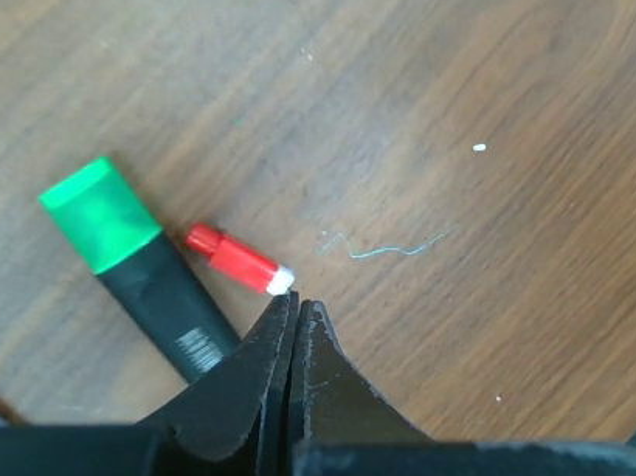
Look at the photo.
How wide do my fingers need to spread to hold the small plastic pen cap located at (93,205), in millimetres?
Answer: 26mm.
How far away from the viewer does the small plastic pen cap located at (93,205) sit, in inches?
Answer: 7.8in.
